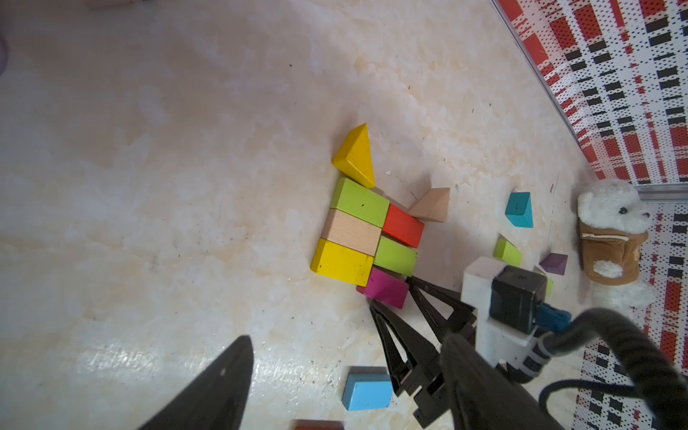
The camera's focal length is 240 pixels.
**What's the distance from my viewpoint to the surface at (560, 122)?**
517 mm

**Estimate the extra distance from the camera to the surface at (530, 190) compared with the surface at (141, 320).**
287 mm

**What is the distance between the surface at (141, 320) and the surface at (242, 387), measured point to point?**
135 mm

**What is the depth value of the surface at (242, 387)?**
87 mm

**Give me the depth of the surface at (503, 397).**
64 mm

**From where the camera is, is the surface at (365, 97) the more distant one compared to the surface at (550, 46)? (yes/no)**
No

